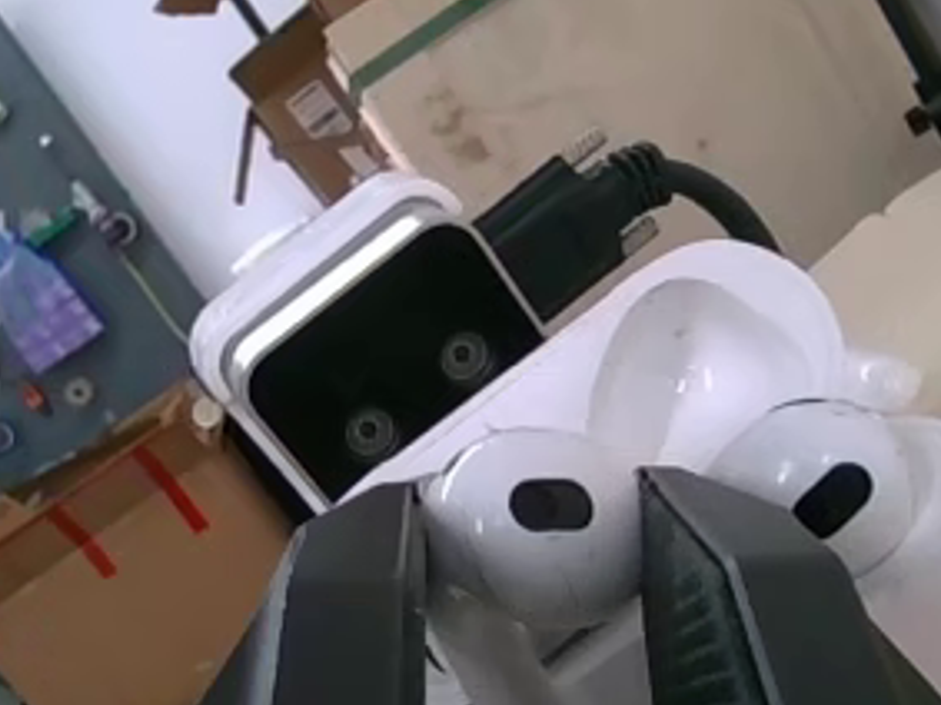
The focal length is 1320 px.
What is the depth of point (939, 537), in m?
0.107
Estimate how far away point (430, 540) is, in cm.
9.8
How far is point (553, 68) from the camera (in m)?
0.924
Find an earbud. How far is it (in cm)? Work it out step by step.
Pixel: (826, 460)
Edges: (760, 420), (910, 525)
Size in pixels = sqrt((910 - 760)^2 + (525 - 420)^2) = 183 px
Actual size: about 1.5 cm
Distance from the camera = focal length * actual size / size in pixels = 1320 * 1.5 / 183 = 10.8 cm
